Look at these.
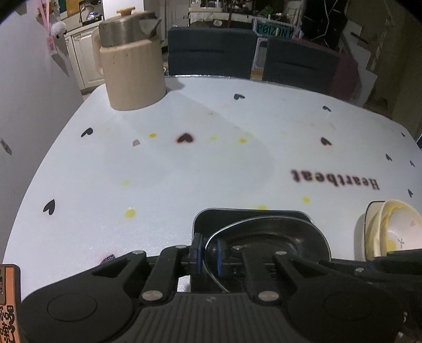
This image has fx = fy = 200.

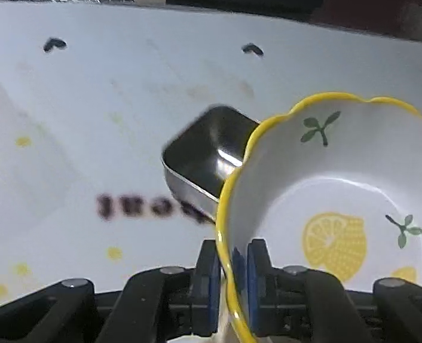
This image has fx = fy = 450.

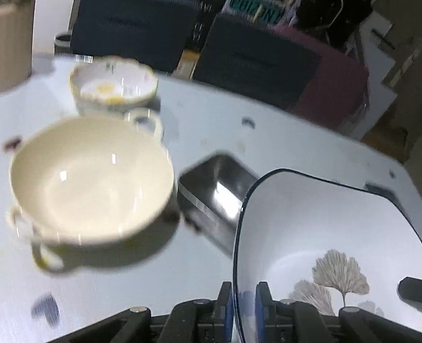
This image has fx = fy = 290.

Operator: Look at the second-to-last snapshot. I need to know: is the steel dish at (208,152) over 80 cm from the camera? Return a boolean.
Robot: false
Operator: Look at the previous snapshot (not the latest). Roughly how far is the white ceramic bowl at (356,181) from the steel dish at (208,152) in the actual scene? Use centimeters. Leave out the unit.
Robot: 23
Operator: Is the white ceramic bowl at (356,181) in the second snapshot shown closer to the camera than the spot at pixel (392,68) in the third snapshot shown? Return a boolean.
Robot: true
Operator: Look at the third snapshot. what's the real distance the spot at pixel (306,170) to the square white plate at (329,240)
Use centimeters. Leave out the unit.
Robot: 34
